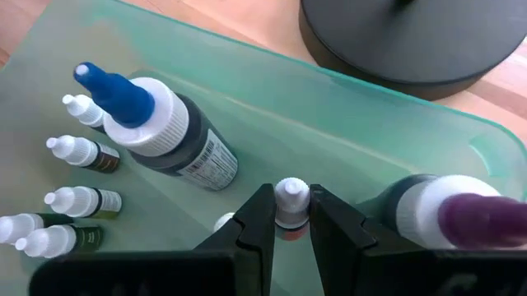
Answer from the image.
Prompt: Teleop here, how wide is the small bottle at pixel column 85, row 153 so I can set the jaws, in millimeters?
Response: about 17 millimeters

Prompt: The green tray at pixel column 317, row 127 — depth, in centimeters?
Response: about 18.5 centimeters

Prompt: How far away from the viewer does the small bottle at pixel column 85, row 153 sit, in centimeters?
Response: about 16.2 centimeters

